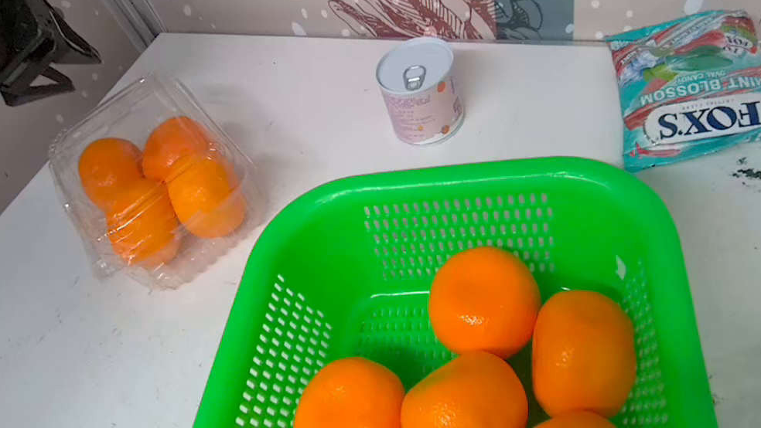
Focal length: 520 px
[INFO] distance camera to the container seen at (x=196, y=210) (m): 0.456
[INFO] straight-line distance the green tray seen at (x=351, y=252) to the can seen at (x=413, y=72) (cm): 18.8
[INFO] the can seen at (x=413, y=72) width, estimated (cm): 6.6
